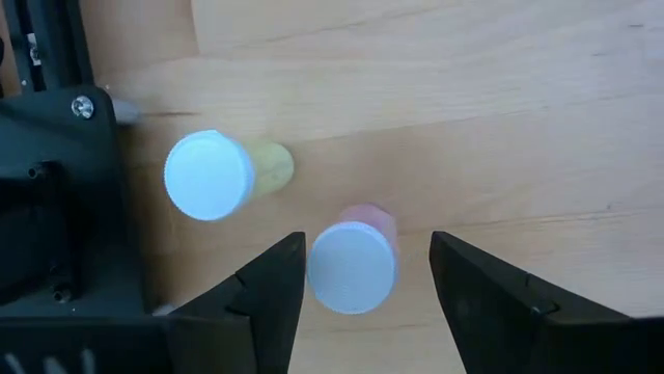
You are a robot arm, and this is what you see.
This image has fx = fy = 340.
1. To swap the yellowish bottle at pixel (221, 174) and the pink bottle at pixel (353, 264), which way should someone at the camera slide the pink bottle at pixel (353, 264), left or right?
left
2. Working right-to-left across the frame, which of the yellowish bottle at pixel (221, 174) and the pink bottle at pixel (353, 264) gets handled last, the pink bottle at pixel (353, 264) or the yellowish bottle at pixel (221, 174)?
the yellowish bottle
